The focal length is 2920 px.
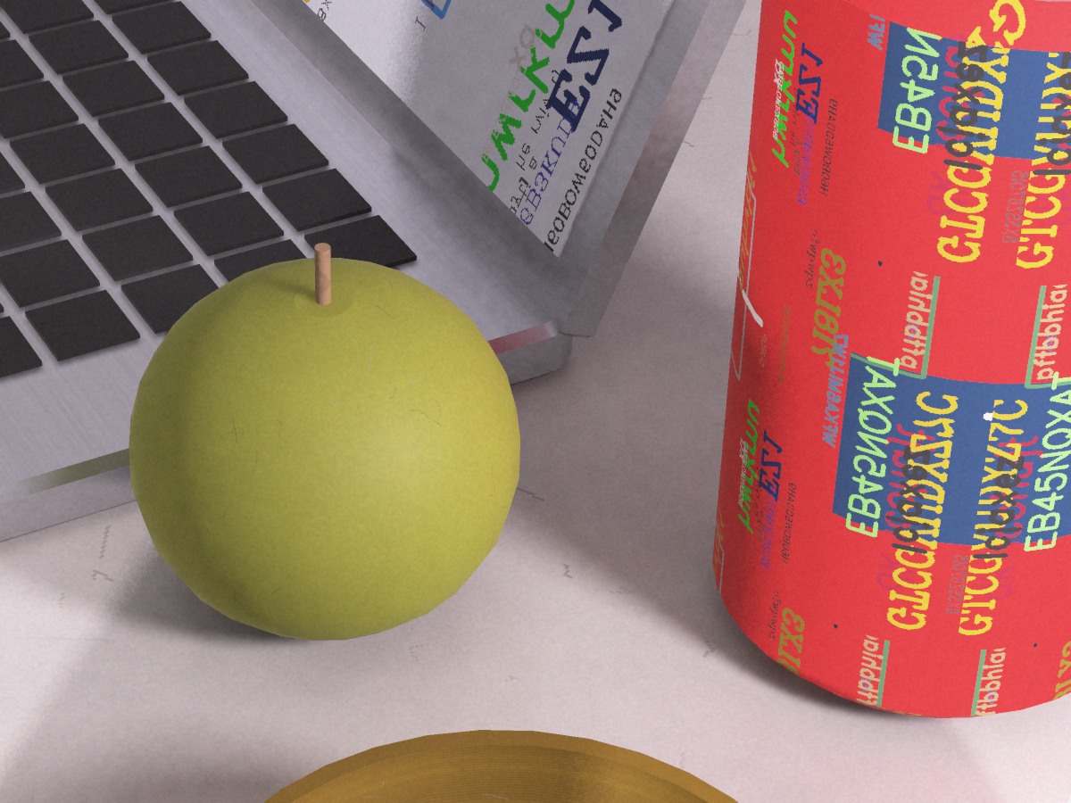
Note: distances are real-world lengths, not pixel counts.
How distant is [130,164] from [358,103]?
0.165ft

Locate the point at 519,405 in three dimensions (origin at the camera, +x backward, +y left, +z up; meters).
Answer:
(-0.541, 0.003, -0.001)

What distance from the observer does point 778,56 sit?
423mm

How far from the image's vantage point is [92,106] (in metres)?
0.596

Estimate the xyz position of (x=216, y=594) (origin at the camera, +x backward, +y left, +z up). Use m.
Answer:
(-0.465, 0.051, -0.031)

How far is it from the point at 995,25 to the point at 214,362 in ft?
0.446

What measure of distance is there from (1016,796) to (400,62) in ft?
0.687

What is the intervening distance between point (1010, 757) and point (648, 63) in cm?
14.3

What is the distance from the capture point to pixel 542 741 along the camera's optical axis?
418 millimetres

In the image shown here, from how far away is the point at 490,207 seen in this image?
562 millimetres

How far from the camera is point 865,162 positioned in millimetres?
415

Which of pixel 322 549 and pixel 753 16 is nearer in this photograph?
pixel 322 549

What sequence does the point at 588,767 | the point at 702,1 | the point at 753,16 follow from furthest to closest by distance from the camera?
the point at 753,16 > the point at 702,1 > the point at 588,767

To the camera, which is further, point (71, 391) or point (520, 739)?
point (71, 391)

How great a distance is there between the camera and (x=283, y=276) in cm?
47.0

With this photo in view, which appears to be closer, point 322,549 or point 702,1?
point 322,549

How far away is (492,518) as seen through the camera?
46.9cm

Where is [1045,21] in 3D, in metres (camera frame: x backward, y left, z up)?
(-0.395, -0.069, 0.051)

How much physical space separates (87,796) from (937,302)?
0.153 metres

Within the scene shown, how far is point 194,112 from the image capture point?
0.597 m

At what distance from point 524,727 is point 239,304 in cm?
8.2

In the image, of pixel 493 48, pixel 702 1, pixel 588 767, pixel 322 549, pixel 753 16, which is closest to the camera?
pixel 588 767

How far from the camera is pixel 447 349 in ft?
1.517
